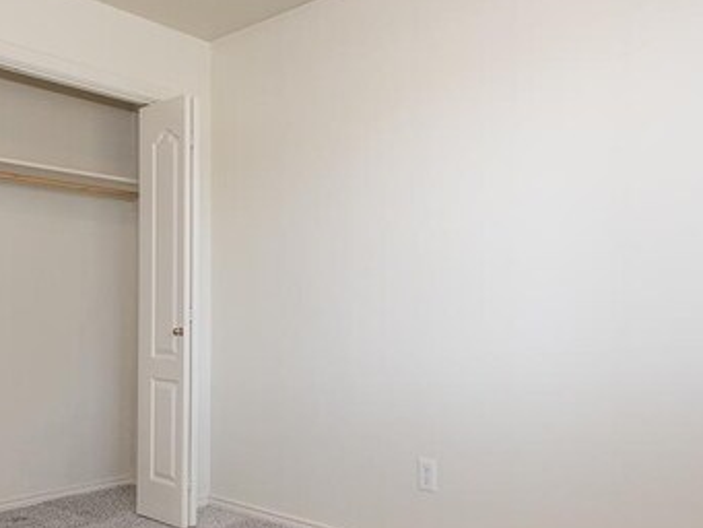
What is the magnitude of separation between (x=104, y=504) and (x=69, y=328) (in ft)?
3.37

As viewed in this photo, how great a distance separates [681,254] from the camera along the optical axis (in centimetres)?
237

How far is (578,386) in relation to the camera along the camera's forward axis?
2.57 m

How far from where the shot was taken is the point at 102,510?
3.69 meters

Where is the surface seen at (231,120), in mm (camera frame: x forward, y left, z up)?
(3957, 659, 781)

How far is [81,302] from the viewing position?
13.7 feet

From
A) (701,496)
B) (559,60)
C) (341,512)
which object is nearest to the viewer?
(701,496)

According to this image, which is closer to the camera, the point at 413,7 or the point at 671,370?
the point at 671,370

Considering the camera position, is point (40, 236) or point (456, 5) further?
point (40, 236)

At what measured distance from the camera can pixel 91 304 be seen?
13.8 feet

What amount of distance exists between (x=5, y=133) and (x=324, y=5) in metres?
1.87

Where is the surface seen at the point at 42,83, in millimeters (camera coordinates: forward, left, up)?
(4024, 1729, 1001)

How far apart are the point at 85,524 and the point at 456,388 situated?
2.00 metres

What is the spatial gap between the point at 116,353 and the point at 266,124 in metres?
1.71

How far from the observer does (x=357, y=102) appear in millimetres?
3347

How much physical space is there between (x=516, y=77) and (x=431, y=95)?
15.4 inches

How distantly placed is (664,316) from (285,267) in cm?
185

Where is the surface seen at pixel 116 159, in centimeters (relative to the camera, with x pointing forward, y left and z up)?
(435, 143, 63)

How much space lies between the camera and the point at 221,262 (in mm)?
3942

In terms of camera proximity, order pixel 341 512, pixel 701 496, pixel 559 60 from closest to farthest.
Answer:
pixel 701 496, pixel 559 60, pixel 341 512

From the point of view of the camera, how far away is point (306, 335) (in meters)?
3.48

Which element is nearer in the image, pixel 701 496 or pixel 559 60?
pixel 701 496

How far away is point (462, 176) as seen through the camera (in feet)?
9.65
